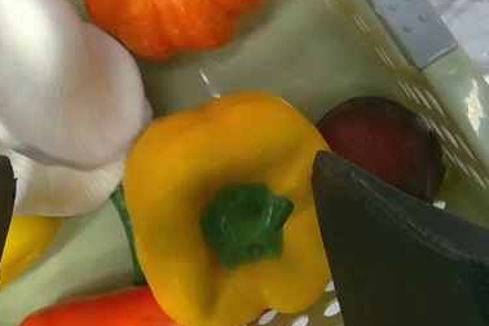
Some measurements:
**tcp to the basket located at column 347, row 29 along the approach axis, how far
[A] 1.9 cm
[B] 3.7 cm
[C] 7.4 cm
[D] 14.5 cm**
[C] 7.4 cm

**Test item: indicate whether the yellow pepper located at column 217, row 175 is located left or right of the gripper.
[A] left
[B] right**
[B] right

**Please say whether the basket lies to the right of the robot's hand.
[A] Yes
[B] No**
[A] Yes

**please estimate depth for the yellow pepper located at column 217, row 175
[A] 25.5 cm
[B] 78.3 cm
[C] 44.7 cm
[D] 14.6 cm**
[D] 14.6 cm

